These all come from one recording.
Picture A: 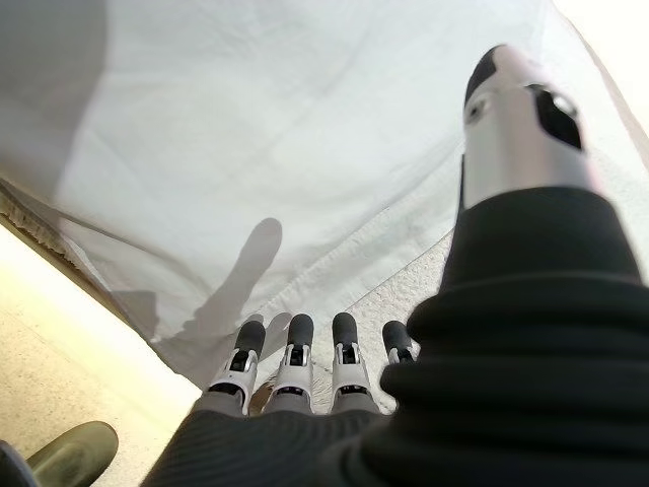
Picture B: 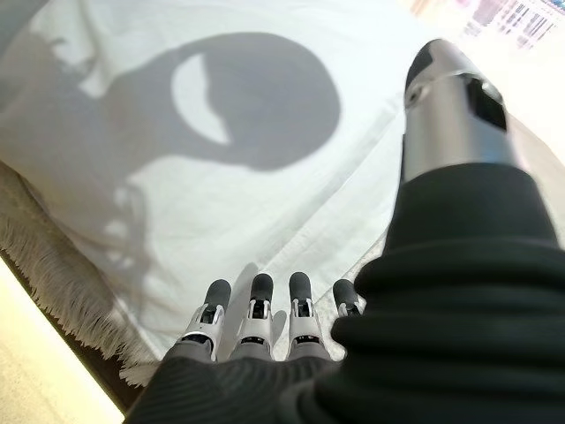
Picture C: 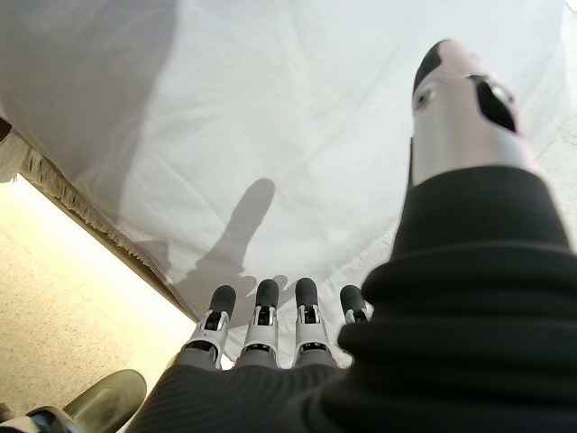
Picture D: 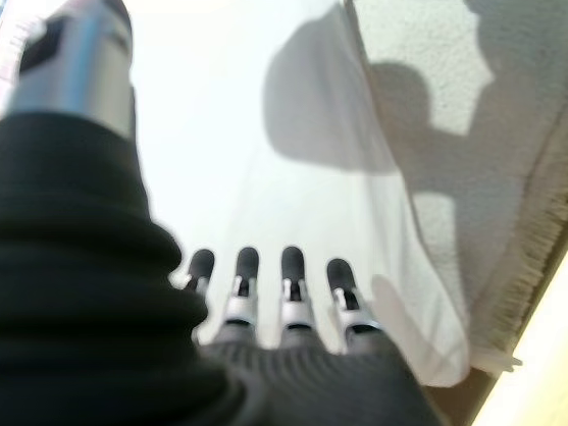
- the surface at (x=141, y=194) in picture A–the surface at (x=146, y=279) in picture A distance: 6 centimeters
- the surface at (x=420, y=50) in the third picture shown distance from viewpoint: 18 centimeters
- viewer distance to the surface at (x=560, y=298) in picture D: 45 centimeters
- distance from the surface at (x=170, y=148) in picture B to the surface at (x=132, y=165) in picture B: 3 centimeters
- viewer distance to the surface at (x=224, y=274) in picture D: 34 centimeters
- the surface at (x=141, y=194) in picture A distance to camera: 20 centimeters
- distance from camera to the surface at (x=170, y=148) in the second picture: 22 centimeters
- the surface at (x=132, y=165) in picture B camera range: 22 centimeters
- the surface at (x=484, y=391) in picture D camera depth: 44 centimeters
